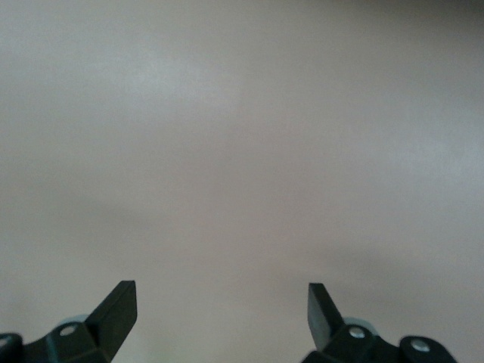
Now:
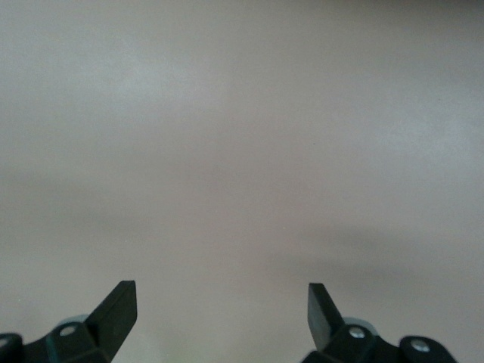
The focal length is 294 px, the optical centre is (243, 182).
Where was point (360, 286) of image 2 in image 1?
[360, 308]
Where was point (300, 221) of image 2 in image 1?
[303, 233]
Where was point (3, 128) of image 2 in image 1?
[17, 111]
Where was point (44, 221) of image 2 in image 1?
[46, 206]
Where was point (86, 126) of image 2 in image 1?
[97, 116]
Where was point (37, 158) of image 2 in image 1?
[46, 143]
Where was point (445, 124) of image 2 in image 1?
[464, 146]
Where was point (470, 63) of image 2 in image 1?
out of view
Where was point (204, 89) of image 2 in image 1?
[217, 89]
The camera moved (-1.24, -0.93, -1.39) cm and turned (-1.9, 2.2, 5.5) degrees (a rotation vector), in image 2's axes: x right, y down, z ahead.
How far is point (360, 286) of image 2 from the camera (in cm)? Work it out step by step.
In image 1: (360, 308)
Lens distortion: small
With the camera's turn undone = (360, 308) rotated by (1.9, -2.2, -5.5) degrees = (356, 284)
Disparity in x = 356 - 360 = -4 px, too small to triangulate
Depth ≈ 57.5 cm
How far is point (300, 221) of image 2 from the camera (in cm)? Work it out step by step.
In image 1: (303, 233)
Lens distortion: small
With the camera's turn undone = (303, 233) rotated by (1.9, -2.2, -5.5) degrees = (295, 217)
Disparity in x = 295 - 300 = -5 px, too small to triangulate
Depth ≈ 56.2 cm
